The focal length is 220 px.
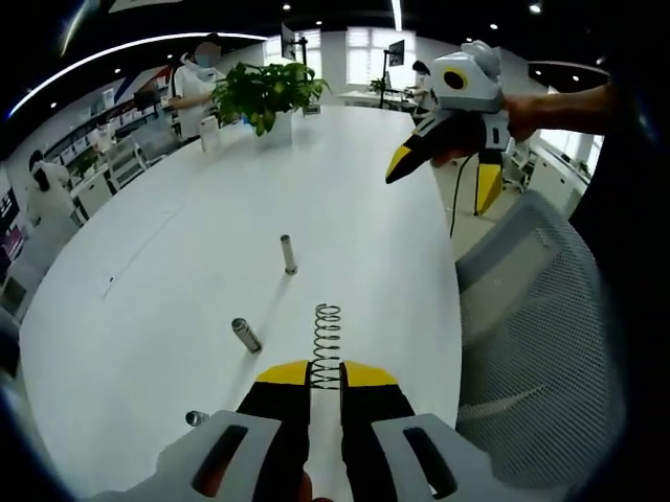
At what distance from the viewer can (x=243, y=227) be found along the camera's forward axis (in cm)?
36.2

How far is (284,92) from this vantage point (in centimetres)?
51.7

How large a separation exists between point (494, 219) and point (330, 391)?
7.520ft

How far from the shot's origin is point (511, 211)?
0.213 m

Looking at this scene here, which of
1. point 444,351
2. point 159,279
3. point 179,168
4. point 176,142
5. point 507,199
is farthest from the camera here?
point 507,199

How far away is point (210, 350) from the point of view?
0.211 meters

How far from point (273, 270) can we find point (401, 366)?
20.1cm

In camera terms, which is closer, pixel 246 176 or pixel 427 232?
pixel 427 232

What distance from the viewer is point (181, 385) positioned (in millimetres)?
178

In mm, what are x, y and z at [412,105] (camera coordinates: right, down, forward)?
(1143, -2146, 2331)

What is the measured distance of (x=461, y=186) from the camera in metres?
2.132

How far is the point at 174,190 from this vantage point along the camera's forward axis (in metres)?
0.502

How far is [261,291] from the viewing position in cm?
27.0

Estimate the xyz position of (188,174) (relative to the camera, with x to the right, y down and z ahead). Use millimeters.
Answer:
(-459, -284, 577)

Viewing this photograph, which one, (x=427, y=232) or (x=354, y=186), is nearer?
(x=427, y=232)

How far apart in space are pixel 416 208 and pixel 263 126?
0.530 metres

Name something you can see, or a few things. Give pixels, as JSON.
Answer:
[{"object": "mesh chair", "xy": [534, 315]}, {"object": "spring", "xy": [326, 343]}]

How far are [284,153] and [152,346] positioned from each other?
0.620 m
